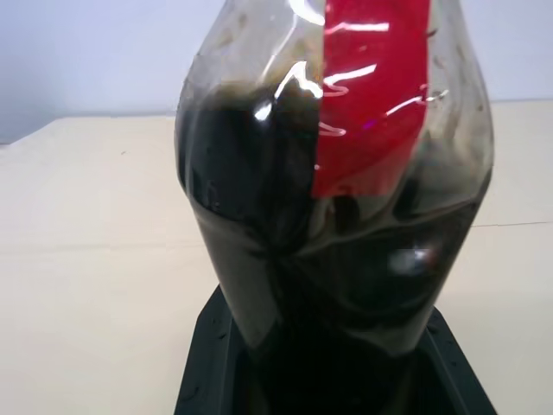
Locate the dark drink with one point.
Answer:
[259,199]

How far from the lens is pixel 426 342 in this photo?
0.221ft

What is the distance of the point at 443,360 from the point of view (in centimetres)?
6.3

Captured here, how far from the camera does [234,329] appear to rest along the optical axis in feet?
0.215

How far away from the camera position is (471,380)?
0.198 feet

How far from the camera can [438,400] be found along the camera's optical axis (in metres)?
0.059

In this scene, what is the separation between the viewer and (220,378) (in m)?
0.056

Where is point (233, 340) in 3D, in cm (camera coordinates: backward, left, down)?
(-6.3, 0.8, 2.4)

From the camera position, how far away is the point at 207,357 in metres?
0.061

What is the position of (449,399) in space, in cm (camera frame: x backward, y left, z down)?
(-5.7, -2.9, 3.2)

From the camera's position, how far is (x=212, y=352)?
0.202ft

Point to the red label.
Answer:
[372, 105]
